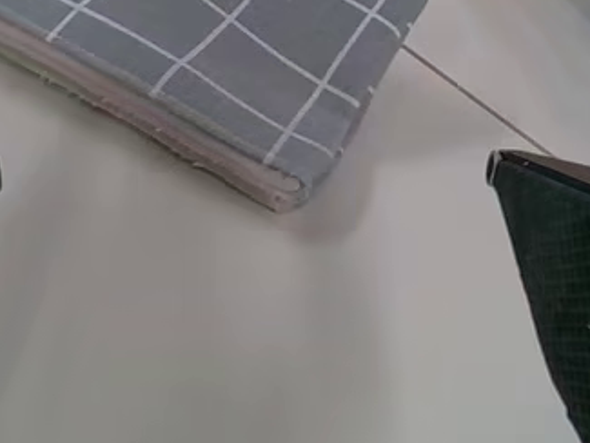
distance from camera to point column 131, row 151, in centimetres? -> around 21.4cm
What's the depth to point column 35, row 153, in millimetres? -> around 204mm
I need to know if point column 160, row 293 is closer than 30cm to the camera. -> yes
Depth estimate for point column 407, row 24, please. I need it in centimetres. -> around 26.0cm
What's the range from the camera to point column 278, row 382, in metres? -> around 0.169m
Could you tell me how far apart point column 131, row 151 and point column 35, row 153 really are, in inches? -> around 1.1in
